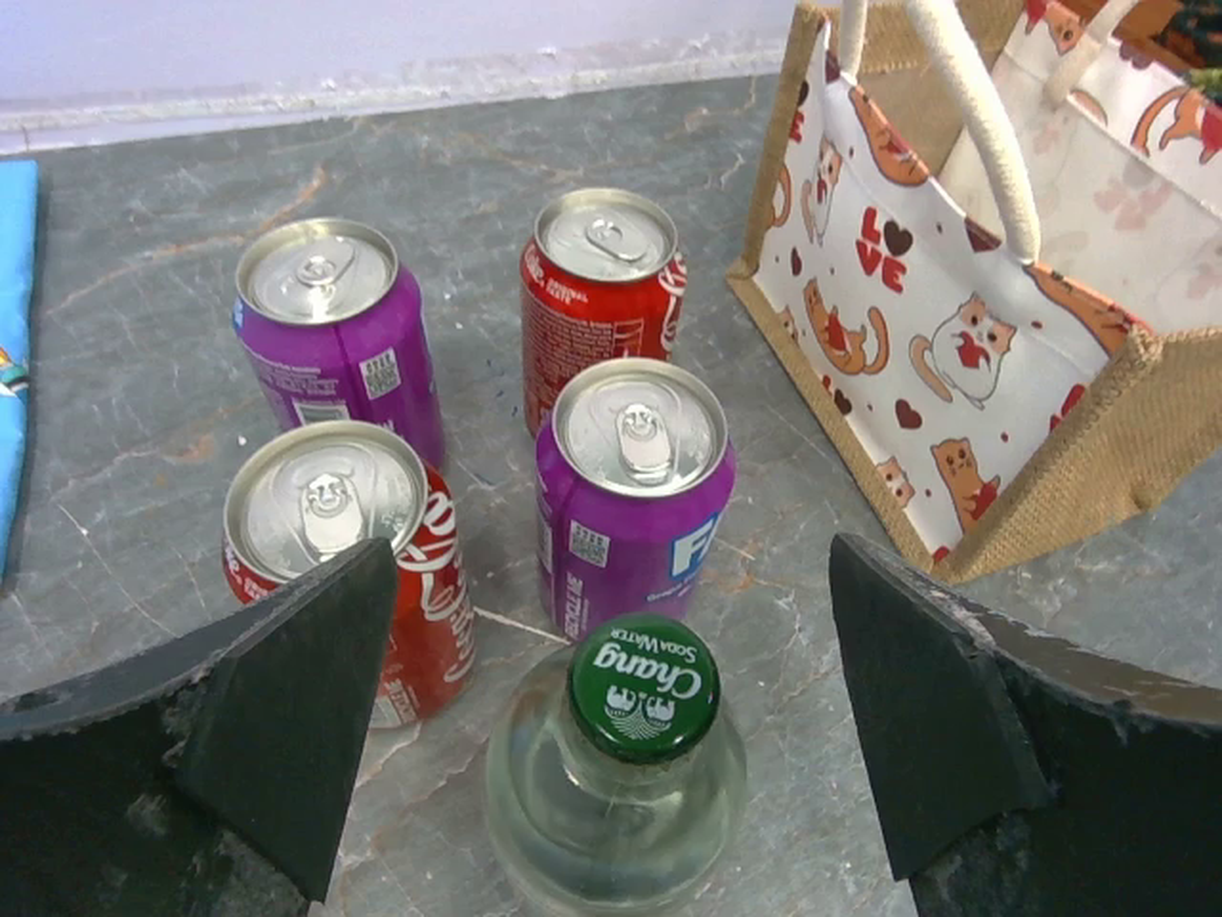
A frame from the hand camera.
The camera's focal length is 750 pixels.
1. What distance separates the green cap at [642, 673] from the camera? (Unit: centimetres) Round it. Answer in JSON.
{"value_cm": 13}
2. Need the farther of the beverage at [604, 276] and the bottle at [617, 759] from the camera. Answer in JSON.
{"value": "beverage"}
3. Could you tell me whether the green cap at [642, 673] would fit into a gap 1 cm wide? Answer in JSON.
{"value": false}
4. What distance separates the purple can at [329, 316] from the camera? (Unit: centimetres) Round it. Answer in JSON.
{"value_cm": 25}
